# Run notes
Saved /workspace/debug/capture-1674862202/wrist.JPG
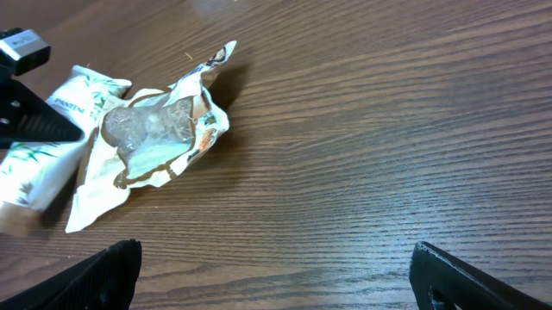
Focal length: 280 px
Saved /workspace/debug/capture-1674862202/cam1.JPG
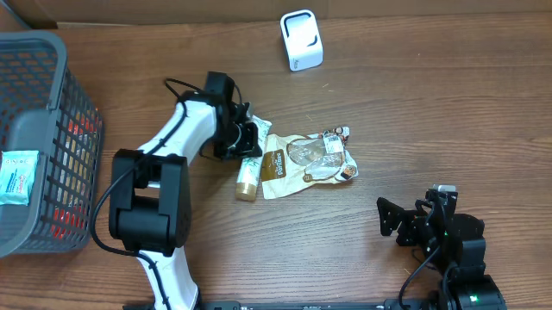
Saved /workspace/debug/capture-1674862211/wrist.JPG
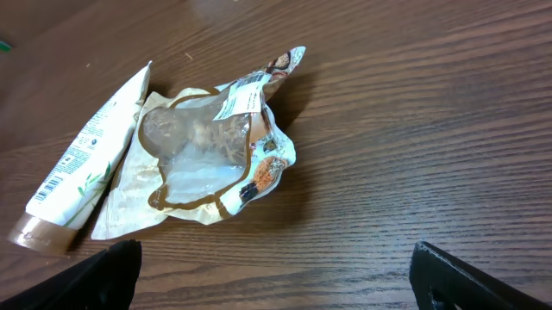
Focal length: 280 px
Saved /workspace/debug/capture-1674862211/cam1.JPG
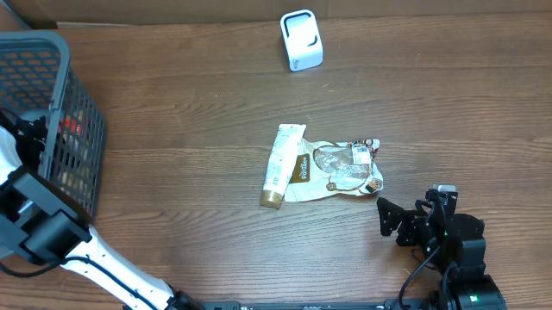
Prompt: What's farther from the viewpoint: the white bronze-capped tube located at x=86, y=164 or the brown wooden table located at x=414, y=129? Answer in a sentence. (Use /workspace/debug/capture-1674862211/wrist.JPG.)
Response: The white bronze-capped tube is deeper.

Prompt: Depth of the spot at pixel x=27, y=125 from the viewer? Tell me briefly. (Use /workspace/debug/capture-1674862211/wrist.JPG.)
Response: Estimated at 47 centimetres.

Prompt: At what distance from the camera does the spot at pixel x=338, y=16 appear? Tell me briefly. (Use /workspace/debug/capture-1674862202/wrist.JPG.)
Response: Somewhere near 26 centimetres.

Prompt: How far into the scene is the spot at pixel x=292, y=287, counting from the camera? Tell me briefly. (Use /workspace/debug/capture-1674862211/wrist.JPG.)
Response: 17 centimetres.

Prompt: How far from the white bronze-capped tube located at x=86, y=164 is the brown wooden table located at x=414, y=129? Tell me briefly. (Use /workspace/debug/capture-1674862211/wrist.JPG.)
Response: About 29 centimetres apart.

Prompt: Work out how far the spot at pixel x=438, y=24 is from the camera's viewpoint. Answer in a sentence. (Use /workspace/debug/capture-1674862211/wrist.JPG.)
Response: That's 21 centimetres.

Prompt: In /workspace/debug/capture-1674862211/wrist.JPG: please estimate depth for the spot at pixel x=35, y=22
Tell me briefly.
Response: Somewhere near 73 centimetres.

